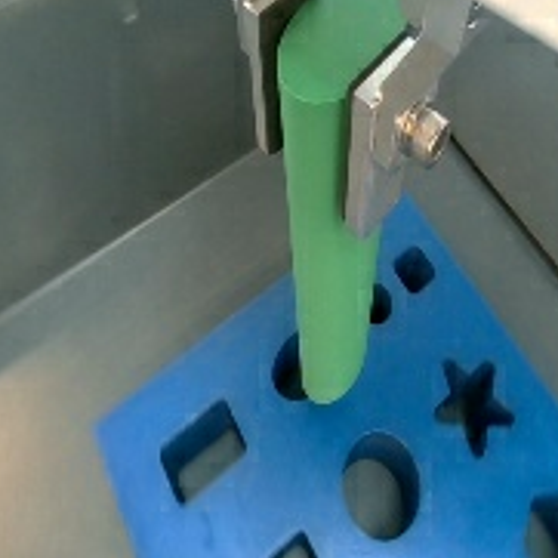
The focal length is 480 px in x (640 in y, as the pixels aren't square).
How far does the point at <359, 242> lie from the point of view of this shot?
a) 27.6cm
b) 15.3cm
b)
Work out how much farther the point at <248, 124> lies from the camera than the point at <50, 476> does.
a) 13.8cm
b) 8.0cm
b)
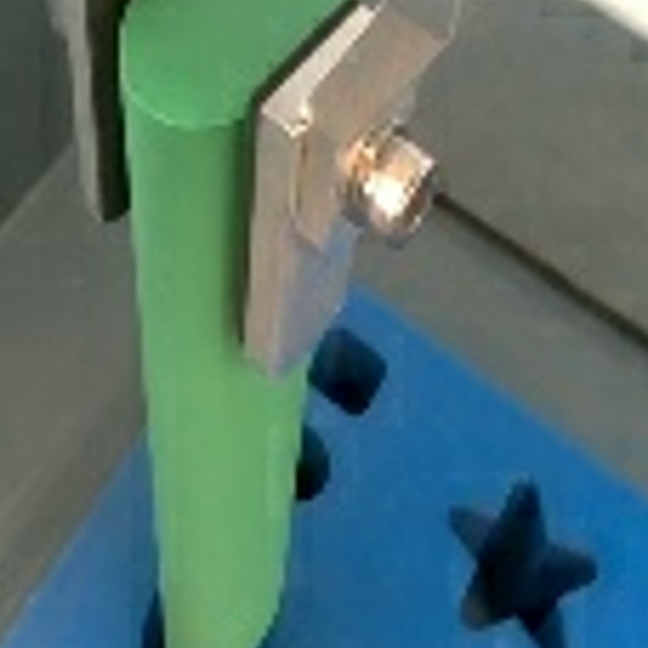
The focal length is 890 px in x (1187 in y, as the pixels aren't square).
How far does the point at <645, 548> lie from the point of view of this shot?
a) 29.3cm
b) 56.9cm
a)
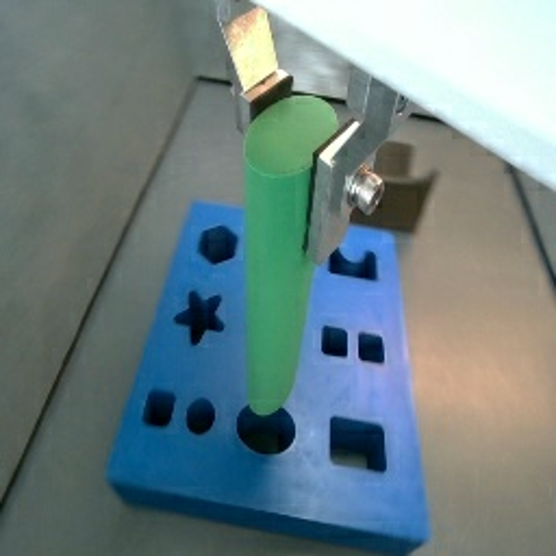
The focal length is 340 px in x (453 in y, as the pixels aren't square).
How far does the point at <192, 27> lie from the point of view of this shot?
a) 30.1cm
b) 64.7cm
b)
